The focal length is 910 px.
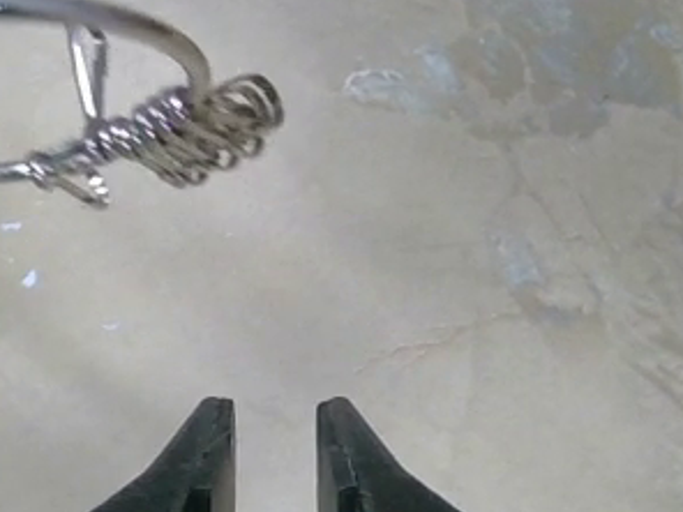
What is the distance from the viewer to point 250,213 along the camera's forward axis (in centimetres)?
34.1

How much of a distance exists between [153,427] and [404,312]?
10.6 cm

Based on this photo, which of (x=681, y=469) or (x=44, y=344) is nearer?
(x=681, y=469)

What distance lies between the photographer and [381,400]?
0.336 m

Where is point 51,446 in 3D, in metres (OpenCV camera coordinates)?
(-0.115, 0.075, 0.348)

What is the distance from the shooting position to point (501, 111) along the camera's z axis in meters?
0.332

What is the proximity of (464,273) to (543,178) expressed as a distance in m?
0.043

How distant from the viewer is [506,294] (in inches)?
13.05

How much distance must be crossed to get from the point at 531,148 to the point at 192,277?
13.3 cm

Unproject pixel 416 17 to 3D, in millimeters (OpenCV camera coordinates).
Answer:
(26, -85, 335)

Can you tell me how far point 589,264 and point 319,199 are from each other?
9.9cm

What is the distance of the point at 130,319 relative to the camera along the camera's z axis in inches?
13.59

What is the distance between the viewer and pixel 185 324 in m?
0.343

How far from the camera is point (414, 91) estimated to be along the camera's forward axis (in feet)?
1.099

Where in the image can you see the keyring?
[132, 17]

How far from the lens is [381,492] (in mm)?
100
